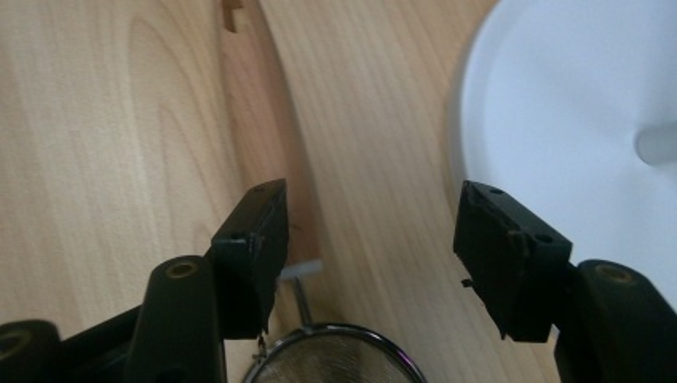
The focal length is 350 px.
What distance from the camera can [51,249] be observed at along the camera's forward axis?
0.405 feet

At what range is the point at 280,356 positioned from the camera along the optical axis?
11.7 cm

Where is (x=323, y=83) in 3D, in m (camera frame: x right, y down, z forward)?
(-0.006, -0.047, 0.153)

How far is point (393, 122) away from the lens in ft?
0.52

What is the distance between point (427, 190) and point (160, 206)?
111mm

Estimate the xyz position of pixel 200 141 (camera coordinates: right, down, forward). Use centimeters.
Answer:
(-5.5, -2.0, 13.9)

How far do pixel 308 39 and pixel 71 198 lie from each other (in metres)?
0.11

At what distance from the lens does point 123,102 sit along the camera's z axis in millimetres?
135

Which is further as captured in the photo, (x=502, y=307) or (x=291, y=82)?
(x=291, y=82)

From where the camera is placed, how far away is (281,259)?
89 mm

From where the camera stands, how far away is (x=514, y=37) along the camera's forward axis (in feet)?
0.54

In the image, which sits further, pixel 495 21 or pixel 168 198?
pixel 495 21

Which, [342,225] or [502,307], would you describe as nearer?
[502,307]

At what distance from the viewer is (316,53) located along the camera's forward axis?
15.4cm

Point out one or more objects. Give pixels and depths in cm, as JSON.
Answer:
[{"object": "wooden handle", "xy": [259, 120], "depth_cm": 12.4}]

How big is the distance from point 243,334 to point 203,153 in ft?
0.28

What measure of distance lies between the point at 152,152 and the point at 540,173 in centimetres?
16.5

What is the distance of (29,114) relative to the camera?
12.8 cm
